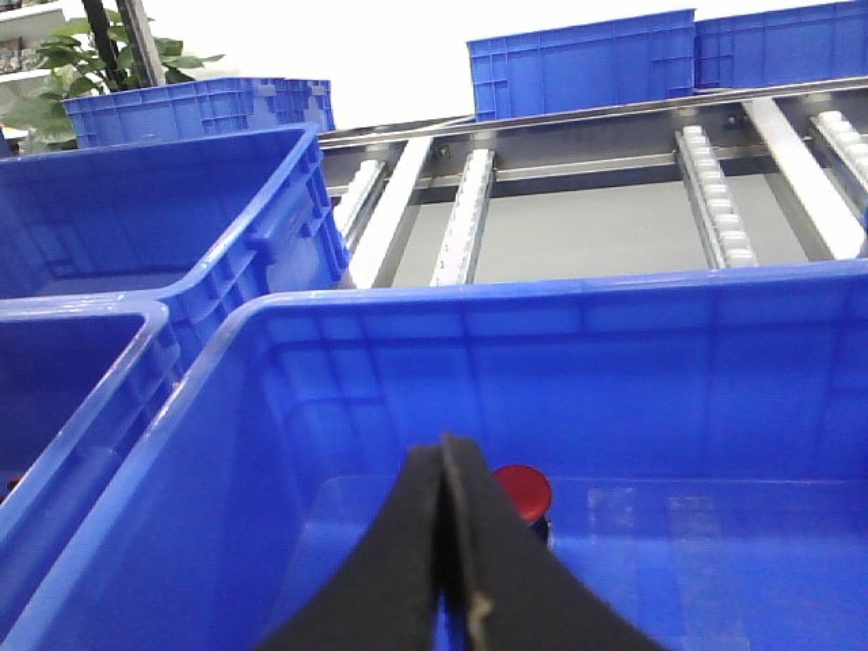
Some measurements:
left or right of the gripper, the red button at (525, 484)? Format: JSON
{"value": "right"}
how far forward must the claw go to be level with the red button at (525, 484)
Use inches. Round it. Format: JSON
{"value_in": 9}
